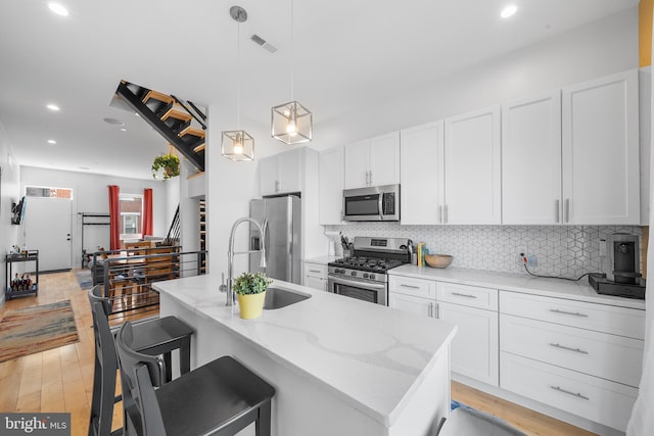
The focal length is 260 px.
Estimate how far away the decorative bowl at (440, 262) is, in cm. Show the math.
Edge pixels: (424, 259), (452, 260)
Physical size ≈ 29.1 cm
Size in pixels = √((452 - 424)² + (260 - 259)²) = 28 px
Depth = focal length × physical size / size in pixels = 260 × 29.1 / 28 = 270.2 cm
